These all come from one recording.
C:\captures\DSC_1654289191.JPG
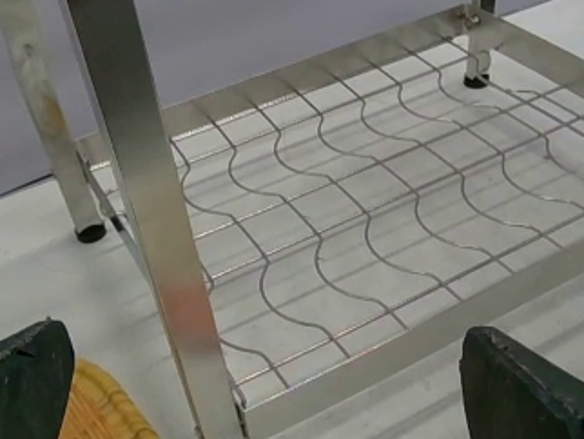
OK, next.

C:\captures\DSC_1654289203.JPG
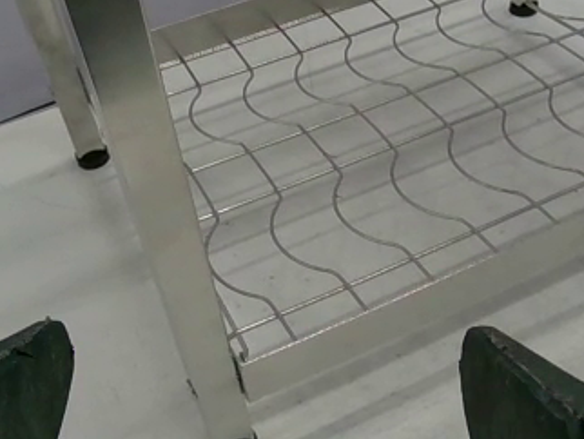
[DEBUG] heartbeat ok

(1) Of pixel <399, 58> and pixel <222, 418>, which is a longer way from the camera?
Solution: Pixel <399, 58>
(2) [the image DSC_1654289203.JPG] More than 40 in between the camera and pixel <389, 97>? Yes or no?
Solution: No
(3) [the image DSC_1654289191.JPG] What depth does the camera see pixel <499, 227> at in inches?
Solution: 20.5 in
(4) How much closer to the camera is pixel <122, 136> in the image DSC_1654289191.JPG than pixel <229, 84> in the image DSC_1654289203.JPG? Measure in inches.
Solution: 13.6 in
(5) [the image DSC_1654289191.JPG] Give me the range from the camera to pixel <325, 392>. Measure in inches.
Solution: 14.0 in
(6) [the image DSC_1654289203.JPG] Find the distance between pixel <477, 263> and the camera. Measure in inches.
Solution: 12.7 in
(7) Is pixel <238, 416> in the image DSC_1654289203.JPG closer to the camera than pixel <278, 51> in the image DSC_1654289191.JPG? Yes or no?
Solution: Yes
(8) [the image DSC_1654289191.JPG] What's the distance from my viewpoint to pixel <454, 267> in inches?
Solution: 19.4 in
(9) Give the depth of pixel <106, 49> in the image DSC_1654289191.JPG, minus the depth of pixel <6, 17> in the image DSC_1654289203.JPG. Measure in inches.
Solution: -13.4 in
